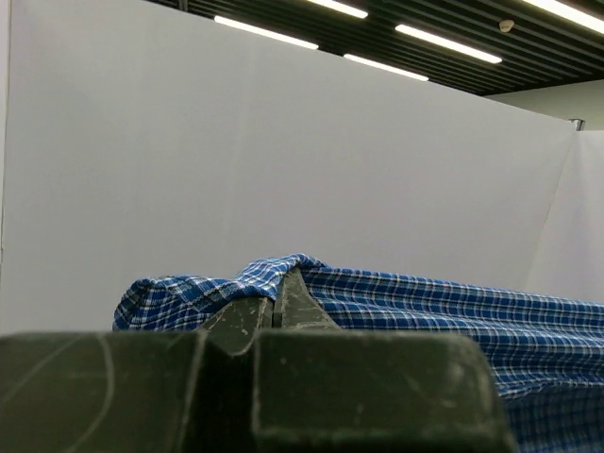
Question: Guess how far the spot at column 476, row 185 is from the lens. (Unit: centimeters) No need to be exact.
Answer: 88 cm.

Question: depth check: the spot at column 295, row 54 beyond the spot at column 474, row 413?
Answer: yep

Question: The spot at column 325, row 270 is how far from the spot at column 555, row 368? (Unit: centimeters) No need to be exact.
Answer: approx 13 cm

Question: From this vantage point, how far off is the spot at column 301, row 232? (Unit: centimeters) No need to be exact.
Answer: Around 79 cm.

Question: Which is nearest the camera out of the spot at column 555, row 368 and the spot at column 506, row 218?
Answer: The spot at column 555, row 368 sits closer.

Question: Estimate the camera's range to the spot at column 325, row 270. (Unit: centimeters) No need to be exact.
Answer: It's about 17 cm away.

